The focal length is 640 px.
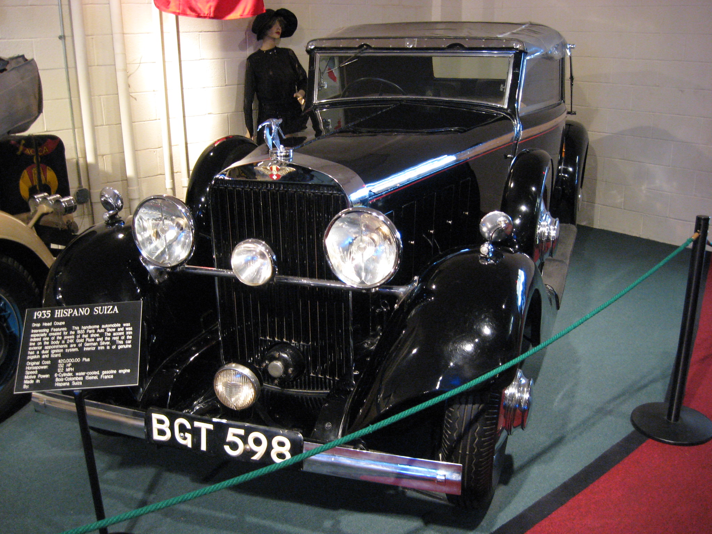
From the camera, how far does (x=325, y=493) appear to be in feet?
7.77

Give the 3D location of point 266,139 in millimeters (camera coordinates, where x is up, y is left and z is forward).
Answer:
(452, 316, 2271)

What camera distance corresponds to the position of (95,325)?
74.3 inches

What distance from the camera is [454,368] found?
1861 mm

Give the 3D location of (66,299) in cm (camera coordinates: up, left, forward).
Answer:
(-12, 106, 235)

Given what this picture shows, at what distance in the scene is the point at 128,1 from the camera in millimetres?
4453

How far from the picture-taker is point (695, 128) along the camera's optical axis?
15.7 feet

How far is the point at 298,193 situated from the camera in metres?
2.17

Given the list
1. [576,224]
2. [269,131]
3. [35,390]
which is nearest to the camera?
[35,390]

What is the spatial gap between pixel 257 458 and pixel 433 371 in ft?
1.90

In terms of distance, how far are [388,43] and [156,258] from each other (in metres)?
1.77

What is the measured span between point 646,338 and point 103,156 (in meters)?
3.73

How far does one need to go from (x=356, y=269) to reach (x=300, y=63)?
347 cm

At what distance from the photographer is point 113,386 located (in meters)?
1.83

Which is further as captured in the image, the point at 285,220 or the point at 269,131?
the point at 269,131

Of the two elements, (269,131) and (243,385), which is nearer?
(243,385)

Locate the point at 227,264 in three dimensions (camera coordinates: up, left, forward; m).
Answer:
(0.01, 0.47, 2.34)

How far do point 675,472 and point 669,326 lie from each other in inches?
55.9

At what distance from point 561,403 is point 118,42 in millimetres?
3645

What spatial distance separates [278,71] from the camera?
497 centimetres

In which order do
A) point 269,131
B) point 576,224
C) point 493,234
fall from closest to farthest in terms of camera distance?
point 493,234, point 269,131, point 576,224

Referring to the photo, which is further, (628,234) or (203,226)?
(628,234)

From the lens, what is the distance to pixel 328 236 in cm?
204
